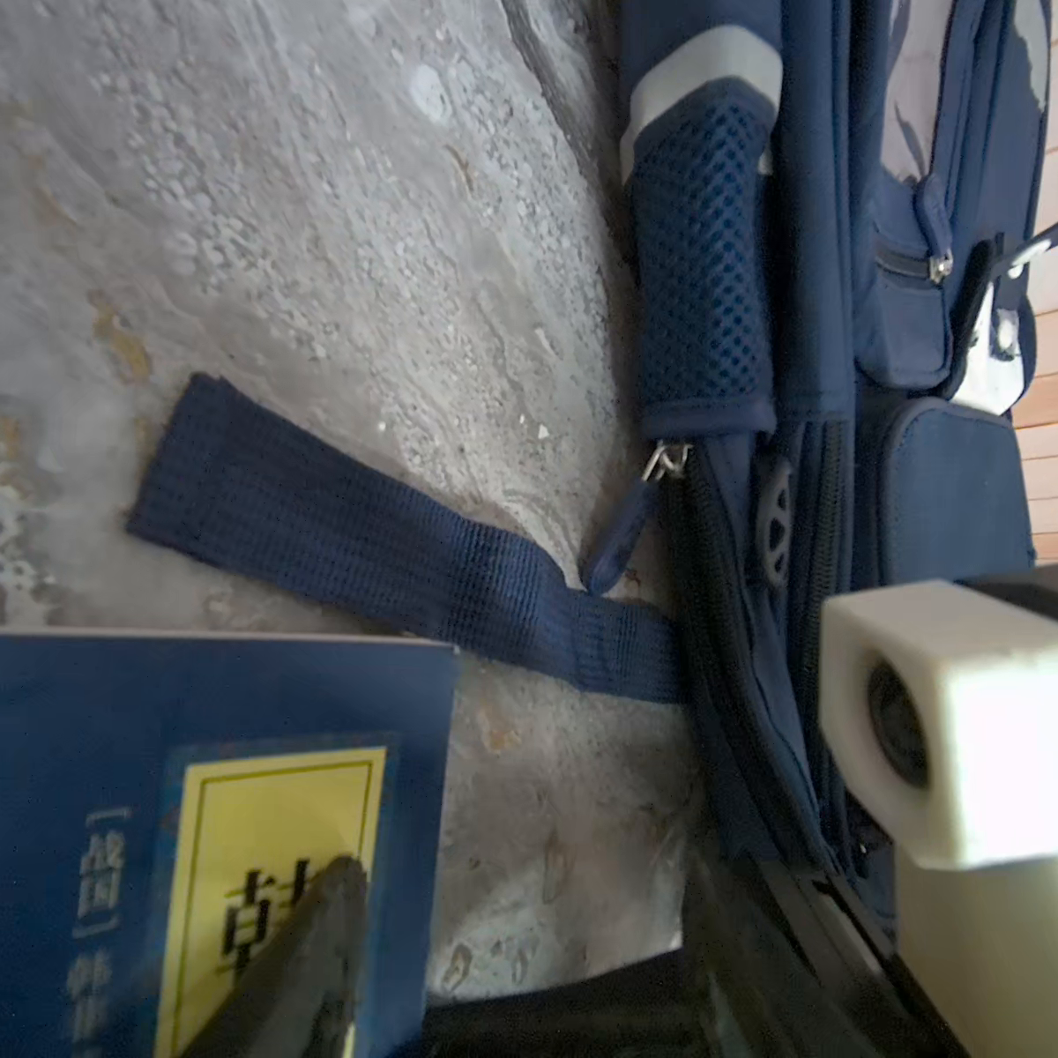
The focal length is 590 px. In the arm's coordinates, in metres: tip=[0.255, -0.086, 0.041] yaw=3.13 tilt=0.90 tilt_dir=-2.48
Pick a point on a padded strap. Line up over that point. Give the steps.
Padded strap: pixel (250, 497)
Spot straight below the gripper: (397, 822)
Offset right in the picture ≈ -0.031 m
Offset up in the picture ≈ 0.058 m
Picture right, in the arm's axes = (cos(yaw), sin(yaw)) = (cos(3.13), sin(3.13)) = (-1.000, 0.012)
Picture up, in the arm's axes = (-sin(yaw), cos(yaw)) = (-0.012, -1.000)
Move = offset right · picture right + offset up · picture up = -0.031 · (-1.000, 0.012) + 0.058 · (-0.012, -1.000) = (0.030, -0.058) m
Goal = tip + move = (0.255, -0.086) + (0.030, -0.058) = (0.285, -0.144) m
Length of the move = √(0.030² + (-0.058)²) = 0.065 m
Lined up before moving (within 0.02 m)? 0.065 ≥ 0.02, so no
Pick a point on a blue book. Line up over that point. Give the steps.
Blue book: pixel (10, 831)
Spot straight below the gripper: (397, 822)
Offset right in the picture ≈ -0.060 m
Offset up in the picture ≈ 0.020 m
Picture right, in the arm's axes = (cos(yaw), sin(yaw)) = (cos(3.13), sin(3.13)) = (-1.000, 0.012)
Picture up, in the arm's axes = (-sin(yaw), cos(yaw)) = (-0.012, -1.000)
Move = offset right · picture right + offset up · picture up = -0.060 · (-1.000, 0.012) + 0.020 · (-0.012, -1.000) = (0.060, -0.021) m
Goal = tip + move = (0.255, -0.086) + (0.060, -0.021) = (0.315, -0.107) m
Length of the move = √(0.060² + (-0.021)²) = 0.064 m
Lined up before moving (within 0.02 m)? 0.064 ≥ 0.02, so no
